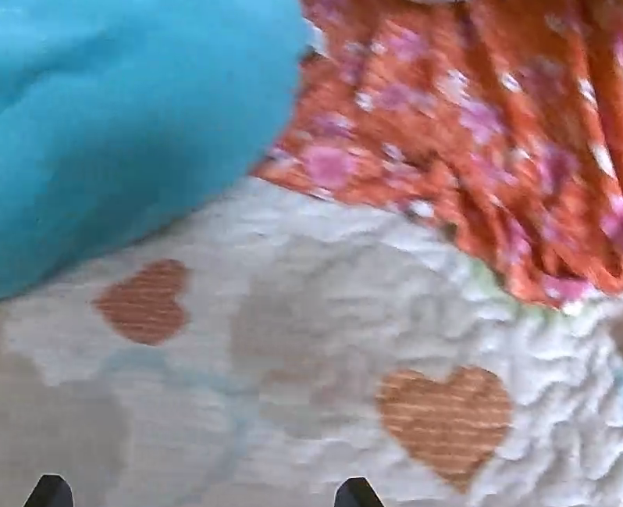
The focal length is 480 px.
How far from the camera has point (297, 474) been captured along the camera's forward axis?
17.8 cm

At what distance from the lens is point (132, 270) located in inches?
10.84

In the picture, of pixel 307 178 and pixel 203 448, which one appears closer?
pixel 203 448

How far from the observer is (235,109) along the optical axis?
26.3 cm

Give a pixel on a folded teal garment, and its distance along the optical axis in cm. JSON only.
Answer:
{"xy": [69, 108], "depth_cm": 22.2}

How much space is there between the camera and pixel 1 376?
0.229 m

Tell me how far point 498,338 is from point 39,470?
22.7 centimetres

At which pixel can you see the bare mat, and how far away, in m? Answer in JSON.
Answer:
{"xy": [288, 304], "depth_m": 0.242}

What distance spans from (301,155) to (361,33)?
0.119 metres

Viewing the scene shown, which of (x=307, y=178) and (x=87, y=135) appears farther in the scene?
(x=307, y=178)

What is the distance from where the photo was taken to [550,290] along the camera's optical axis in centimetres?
21.0

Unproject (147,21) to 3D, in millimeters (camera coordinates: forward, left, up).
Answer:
(230, 79, 130)

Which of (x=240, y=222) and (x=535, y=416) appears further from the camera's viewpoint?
(x=240, y=222)

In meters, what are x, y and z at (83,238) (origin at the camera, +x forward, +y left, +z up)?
(0.260, 0.131, 0.012)

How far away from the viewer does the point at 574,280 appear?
0.205 m

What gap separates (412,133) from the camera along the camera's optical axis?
0.281 meters

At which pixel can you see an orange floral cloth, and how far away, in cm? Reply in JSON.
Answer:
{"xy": [561, 116], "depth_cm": 23.4}

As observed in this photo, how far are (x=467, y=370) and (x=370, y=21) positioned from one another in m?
0.256

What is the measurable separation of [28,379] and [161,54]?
0.195m

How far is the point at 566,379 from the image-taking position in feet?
0.611
